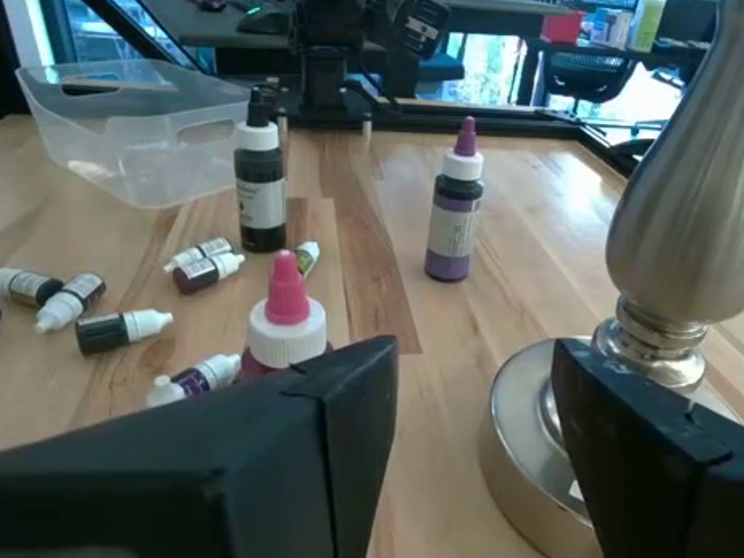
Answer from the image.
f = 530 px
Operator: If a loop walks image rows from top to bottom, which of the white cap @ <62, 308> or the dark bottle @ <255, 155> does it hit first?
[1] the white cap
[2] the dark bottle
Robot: [2] the dark bottle
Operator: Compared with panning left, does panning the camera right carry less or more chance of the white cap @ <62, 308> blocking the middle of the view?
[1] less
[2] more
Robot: [1] less
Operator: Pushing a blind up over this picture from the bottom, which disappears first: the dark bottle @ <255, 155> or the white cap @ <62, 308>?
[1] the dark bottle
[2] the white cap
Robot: [2] the white cap
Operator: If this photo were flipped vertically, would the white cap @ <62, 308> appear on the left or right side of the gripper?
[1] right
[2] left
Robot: [2] left
